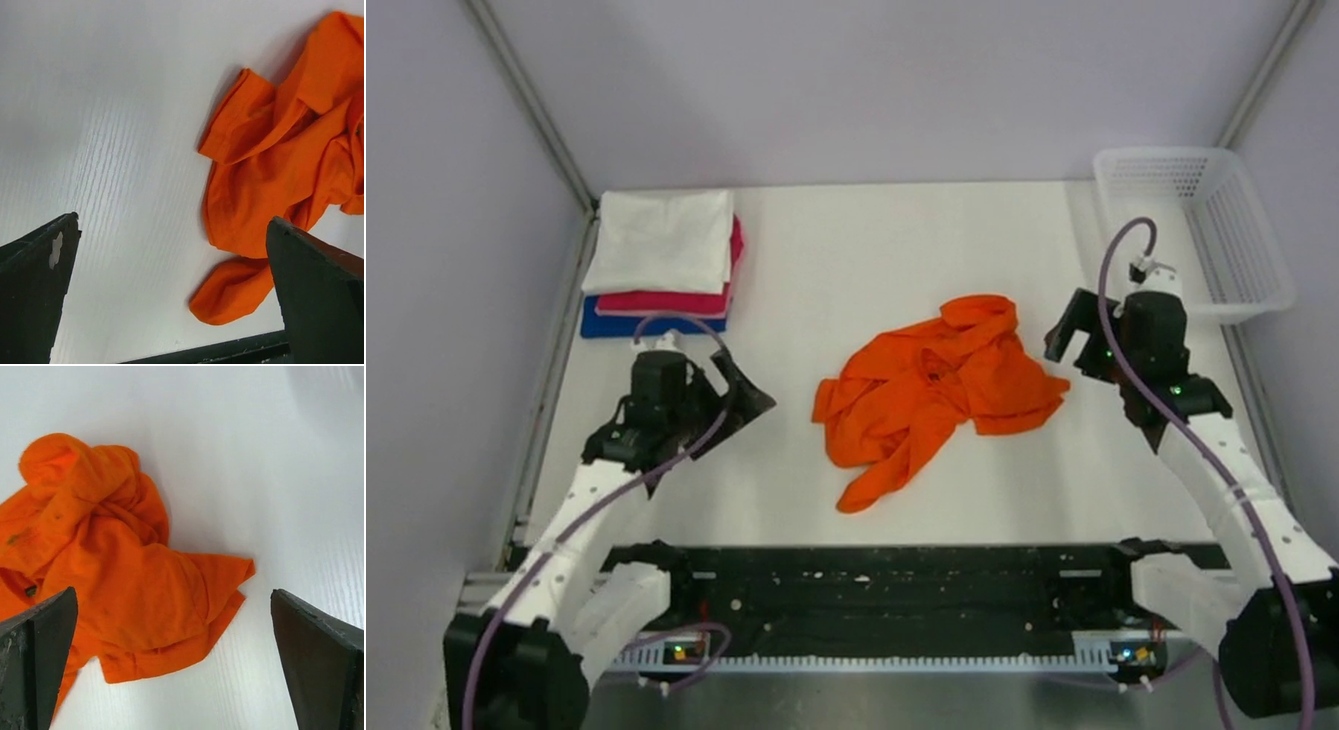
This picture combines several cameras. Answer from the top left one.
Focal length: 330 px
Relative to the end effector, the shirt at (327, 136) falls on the right.
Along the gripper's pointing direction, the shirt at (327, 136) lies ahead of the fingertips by 17 centimetres.
